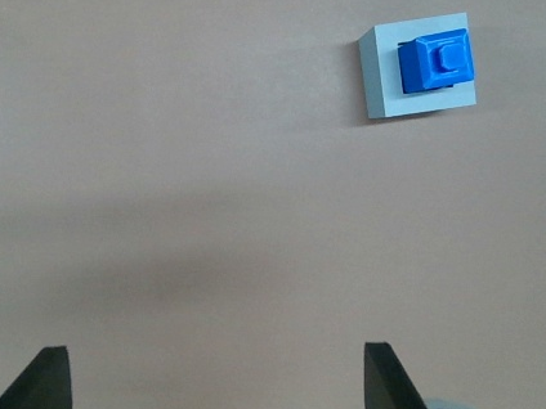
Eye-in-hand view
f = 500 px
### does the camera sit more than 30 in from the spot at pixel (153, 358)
No.

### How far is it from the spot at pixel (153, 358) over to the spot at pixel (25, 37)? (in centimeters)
Roughly 39.7 cm.

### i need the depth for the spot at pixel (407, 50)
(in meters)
About 0.455 m.

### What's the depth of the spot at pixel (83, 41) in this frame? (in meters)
The depth is 0.539 m.

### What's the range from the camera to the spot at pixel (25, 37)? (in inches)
The depth is 21.1 in.

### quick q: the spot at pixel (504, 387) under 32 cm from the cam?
No.

